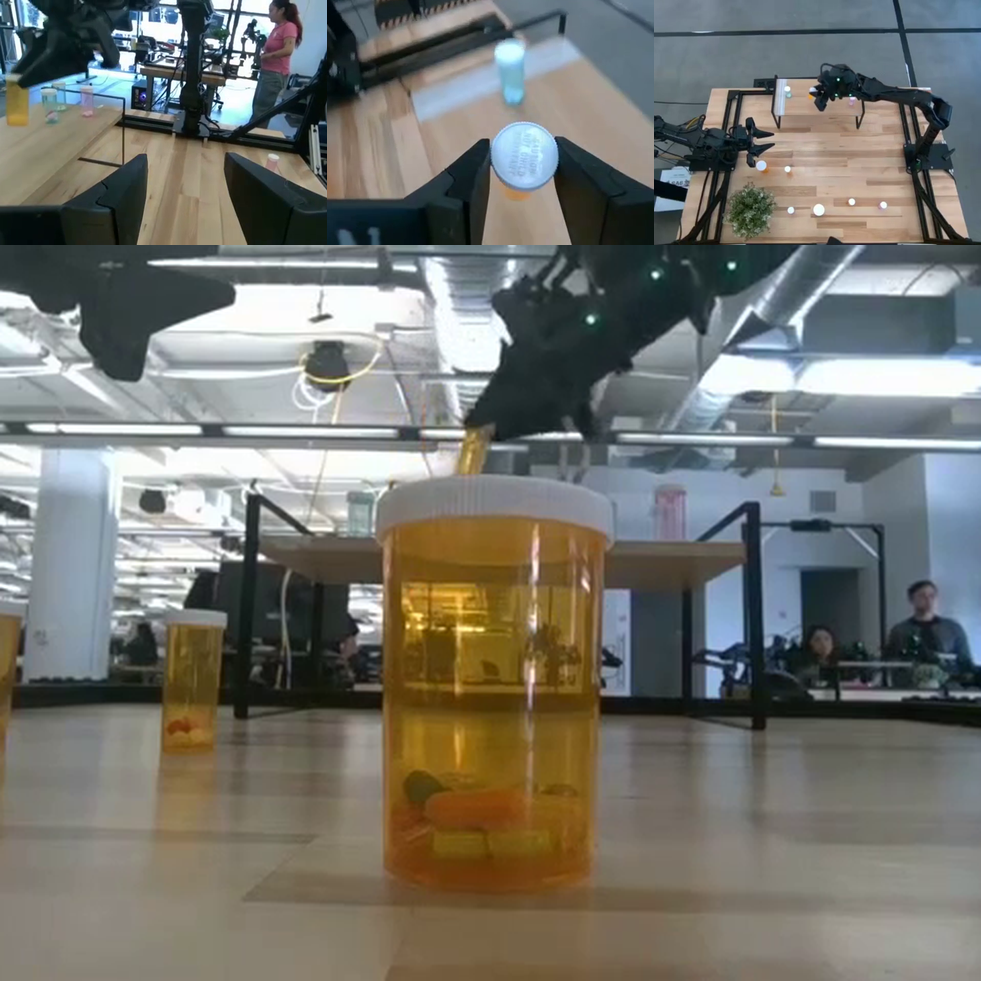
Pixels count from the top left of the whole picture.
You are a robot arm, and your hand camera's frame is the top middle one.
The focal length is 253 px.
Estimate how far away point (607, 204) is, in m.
0.060
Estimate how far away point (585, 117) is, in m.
0.239
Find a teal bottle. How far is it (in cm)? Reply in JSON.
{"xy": [509, 70], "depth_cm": 22.0}
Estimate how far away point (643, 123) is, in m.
0.228
